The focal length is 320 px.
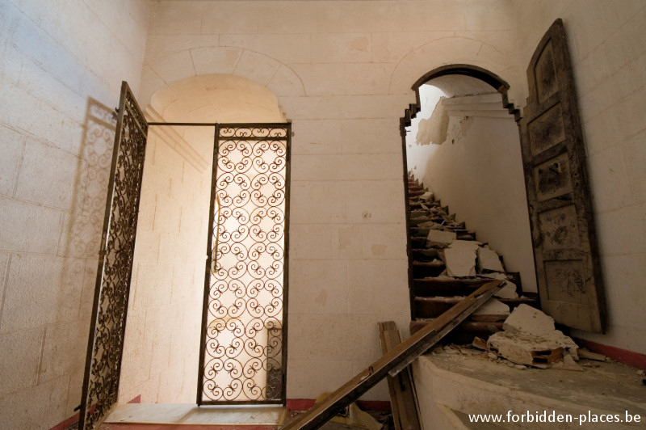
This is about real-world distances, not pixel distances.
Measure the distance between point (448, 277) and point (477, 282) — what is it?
0.29m

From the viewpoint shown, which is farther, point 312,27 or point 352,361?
point 312,27

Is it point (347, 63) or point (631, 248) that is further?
point (347, 63)

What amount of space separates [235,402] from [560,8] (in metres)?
4.30

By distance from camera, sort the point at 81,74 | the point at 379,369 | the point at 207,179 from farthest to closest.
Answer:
1. the point at 207,179
2. the point at 81,74
3. the point at 379,369

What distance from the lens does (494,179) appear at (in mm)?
4012

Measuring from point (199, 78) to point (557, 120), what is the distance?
3.34 m

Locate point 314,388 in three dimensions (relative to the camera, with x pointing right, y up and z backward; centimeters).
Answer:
(-7, -143, -263)

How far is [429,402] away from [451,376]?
0.79 ft

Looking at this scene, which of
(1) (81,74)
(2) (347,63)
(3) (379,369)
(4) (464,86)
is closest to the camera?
(3) (379,369)

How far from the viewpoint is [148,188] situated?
3398 mm

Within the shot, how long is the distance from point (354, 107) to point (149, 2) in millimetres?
2494

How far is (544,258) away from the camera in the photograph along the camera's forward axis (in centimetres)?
276

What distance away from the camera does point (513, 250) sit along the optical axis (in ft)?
11.8

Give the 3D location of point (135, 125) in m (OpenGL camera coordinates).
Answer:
(-1.72, 0.82, -2.91)

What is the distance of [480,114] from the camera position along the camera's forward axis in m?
4.23

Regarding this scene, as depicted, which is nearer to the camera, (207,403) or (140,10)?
(207,403)

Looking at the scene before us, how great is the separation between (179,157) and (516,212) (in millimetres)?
4103

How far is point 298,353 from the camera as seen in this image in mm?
2697

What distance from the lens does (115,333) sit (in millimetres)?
2740

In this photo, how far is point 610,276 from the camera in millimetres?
2211

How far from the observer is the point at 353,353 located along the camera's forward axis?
2693mm

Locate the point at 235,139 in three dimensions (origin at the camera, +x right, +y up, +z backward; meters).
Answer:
(-0.90, 0.77, -3.26)
